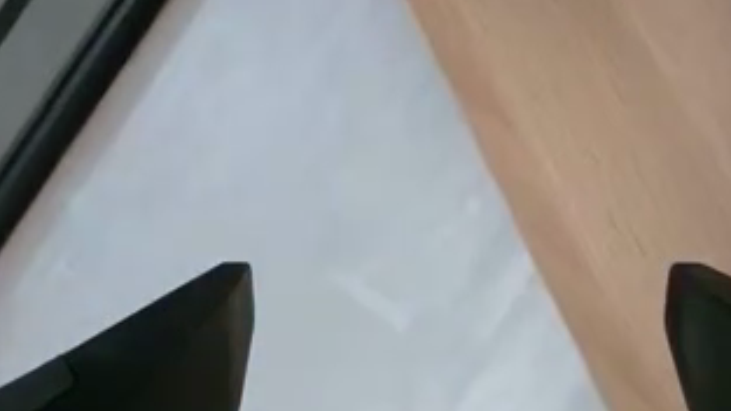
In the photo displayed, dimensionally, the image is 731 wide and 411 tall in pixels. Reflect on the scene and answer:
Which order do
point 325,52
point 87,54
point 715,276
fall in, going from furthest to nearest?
1. point 87,54
2. point 325,52
3. point 715,276

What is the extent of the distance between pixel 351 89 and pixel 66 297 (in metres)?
0.191

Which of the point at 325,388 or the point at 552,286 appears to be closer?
the point at 552,286

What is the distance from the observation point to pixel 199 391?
0.286 ft

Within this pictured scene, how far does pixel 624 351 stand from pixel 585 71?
0.213ft

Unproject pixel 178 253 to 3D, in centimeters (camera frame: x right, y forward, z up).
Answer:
(-9.5, 39.3, -2.4)

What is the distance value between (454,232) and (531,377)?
70 millimetres

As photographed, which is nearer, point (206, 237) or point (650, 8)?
point (650, 8)

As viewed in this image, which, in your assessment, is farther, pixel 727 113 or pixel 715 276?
pixel 727 113

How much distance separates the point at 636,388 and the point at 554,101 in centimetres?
6.7

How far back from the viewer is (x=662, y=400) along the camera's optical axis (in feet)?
0.504

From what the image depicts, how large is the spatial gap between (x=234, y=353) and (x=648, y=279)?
99 millimetres

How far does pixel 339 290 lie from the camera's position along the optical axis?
1.161 ft

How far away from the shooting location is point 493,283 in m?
0.325

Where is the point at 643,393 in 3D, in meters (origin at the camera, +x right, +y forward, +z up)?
(0.057, 0.156, -0.039)

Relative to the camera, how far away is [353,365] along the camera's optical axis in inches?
13.55

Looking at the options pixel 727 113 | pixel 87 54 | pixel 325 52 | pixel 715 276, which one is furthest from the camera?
pixel 87 54

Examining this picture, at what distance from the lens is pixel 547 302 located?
315 mm

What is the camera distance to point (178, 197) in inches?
15.74

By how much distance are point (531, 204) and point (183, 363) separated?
11.3 centimetres

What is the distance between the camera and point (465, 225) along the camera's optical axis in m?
0.336

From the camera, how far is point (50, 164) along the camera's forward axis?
43.3 centimetres

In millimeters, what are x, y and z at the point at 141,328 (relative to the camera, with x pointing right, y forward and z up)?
(-24, 84, -13)
